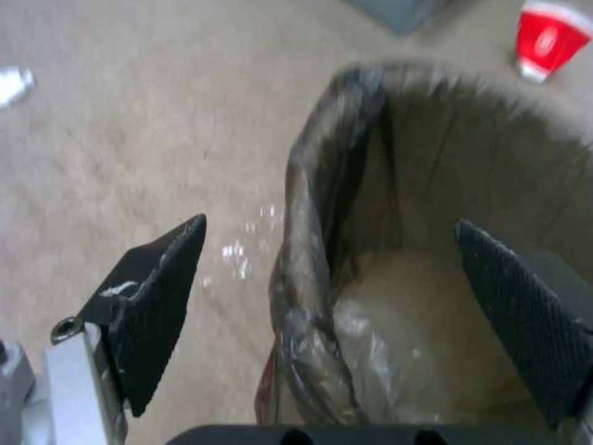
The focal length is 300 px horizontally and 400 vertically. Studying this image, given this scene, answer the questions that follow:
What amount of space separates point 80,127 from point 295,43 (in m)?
0.43

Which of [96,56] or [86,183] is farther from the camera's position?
[96,56]

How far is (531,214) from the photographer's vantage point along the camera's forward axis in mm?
244

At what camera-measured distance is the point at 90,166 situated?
1.485 ft

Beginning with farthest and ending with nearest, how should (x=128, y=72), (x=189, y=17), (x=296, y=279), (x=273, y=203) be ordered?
(x=189, y=17) → (x=128, y=72) → (x=273, y=203) → (x=296, y=279)

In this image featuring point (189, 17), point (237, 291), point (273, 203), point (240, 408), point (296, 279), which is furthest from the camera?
point (189, 17)

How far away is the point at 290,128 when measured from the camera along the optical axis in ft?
1.78

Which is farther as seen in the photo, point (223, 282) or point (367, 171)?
point (223, 282)

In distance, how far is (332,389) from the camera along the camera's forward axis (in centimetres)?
11.8

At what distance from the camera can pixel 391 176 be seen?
27.4 centimetres

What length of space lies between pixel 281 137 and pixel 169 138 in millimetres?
186

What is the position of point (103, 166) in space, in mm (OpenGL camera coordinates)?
(-294, 72, -455)

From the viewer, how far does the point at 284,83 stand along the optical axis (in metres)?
0.59

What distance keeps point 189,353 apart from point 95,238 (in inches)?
7.22

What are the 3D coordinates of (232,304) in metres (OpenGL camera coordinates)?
(-0.081, -0.072, -0.383)

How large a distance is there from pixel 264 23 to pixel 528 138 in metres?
0.60

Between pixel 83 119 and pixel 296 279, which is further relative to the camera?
pixel 83 119

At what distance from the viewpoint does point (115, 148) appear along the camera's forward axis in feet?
1.55

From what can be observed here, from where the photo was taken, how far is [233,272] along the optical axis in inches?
15.88

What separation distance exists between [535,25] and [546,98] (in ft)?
0.42

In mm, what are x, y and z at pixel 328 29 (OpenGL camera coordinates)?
(74, 349, -700)

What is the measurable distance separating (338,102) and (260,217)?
26.4cm

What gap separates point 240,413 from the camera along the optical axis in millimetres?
326
